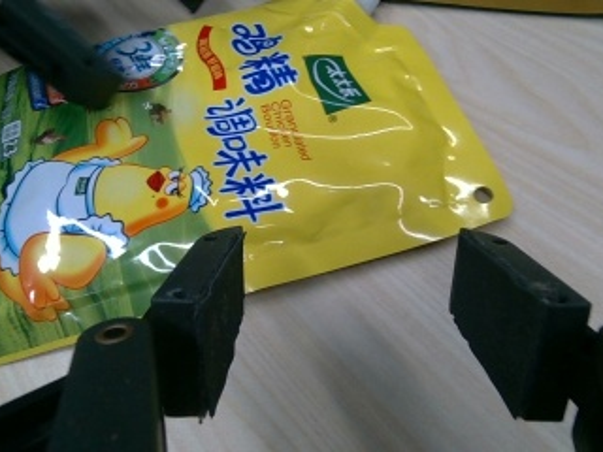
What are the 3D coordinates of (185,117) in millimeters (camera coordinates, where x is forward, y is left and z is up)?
(163, 46, 43)

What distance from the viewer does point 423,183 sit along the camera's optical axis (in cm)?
15.0

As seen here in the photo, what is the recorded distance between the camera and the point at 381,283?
0.477ft

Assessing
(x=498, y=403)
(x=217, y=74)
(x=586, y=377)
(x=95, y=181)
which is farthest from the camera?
(x=217, y=74)

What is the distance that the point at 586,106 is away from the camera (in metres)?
0.17

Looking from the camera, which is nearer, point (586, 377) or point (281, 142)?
point (586, 377)

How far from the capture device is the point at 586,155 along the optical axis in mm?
162

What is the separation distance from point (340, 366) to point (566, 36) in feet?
0.62

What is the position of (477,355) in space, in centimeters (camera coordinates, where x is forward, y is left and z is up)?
(8.6, -3.8, -2.7)

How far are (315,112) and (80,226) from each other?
0.315 feet

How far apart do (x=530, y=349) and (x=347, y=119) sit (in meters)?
0.11

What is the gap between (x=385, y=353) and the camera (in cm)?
13.4

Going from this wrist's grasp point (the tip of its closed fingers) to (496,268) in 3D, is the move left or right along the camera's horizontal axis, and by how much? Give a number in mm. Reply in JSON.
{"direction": "right", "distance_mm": 28}

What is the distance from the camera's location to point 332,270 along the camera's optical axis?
0.14 meters

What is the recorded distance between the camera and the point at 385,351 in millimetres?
135

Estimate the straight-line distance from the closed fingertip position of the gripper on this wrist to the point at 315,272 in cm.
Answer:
3.4

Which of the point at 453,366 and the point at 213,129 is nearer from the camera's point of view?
the point at 453,366

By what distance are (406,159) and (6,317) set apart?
0.493 ft

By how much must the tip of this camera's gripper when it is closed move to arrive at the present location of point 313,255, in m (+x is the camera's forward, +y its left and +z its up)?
(0.032, 0.006, -0.002)

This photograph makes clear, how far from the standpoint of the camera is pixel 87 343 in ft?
0.21

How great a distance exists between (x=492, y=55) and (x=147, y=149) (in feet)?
0.53

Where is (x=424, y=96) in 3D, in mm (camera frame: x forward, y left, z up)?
(169, -51, 54)

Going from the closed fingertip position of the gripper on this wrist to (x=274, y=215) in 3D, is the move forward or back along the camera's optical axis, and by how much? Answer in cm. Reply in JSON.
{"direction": "forward", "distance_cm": 3.1}

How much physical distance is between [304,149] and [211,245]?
0.248 ft

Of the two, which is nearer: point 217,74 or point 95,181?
point 95,181

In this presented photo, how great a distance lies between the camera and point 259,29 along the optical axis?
187mm

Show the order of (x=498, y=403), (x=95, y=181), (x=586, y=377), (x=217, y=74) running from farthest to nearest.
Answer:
(x=217, y=74), (x=95, y=181), (x=498, y=403), (x=586, y=377)
